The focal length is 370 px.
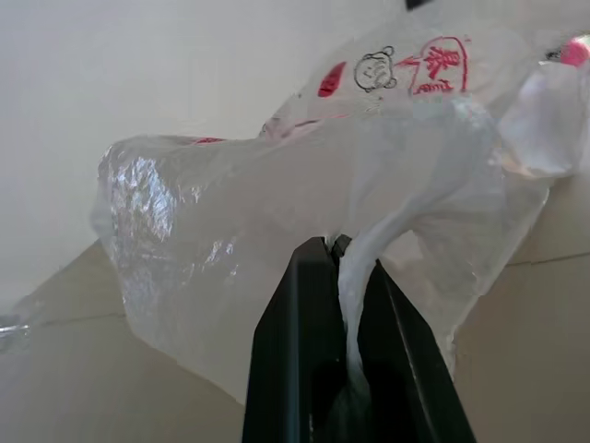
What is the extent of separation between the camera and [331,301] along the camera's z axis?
2.53 inches

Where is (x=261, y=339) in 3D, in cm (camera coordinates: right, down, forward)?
(-0.6, 2.1, 6.6)

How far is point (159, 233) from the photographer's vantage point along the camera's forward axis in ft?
0.499

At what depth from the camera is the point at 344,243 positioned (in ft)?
0.263

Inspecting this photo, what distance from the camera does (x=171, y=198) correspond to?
0.150m

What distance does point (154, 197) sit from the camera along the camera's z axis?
15.8 centimetres

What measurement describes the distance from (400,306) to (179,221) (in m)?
0.103

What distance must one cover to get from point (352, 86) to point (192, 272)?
0.713 feet

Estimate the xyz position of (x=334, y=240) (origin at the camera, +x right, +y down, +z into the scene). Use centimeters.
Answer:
(0.9, 0.4, 8.6)

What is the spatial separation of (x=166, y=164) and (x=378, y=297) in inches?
4.78

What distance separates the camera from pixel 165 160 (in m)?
0.159

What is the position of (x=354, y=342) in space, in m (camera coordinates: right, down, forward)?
(0.010, 0.020, 0.062)

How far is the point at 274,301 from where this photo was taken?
0.072 metres

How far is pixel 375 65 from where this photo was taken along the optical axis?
0.281m

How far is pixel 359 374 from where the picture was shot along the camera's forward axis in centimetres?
6.1
